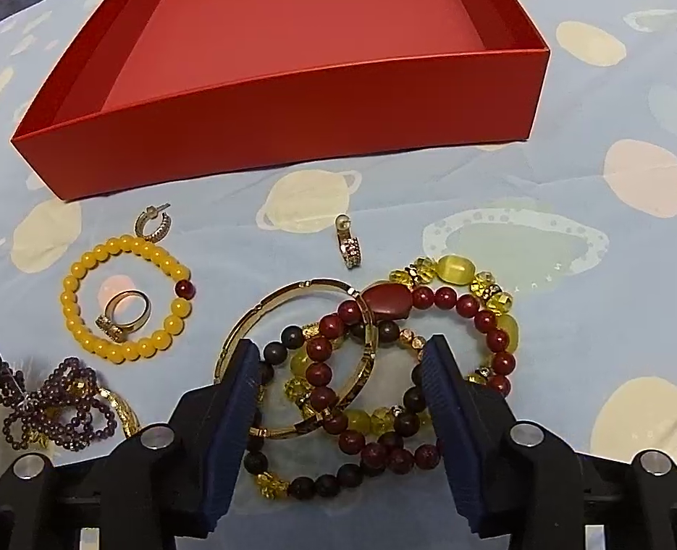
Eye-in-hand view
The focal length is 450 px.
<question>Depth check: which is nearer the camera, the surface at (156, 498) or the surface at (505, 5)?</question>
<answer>surface at (156, 498)</answer>
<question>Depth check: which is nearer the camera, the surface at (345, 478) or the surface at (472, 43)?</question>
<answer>surface at (345, 478)</answer>
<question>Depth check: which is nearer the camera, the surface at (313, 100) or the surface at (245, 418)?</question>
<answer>surface at (245, 418)</answer>
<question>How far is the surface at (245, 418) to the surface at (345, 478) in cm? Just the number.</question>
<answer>4.6</answer>
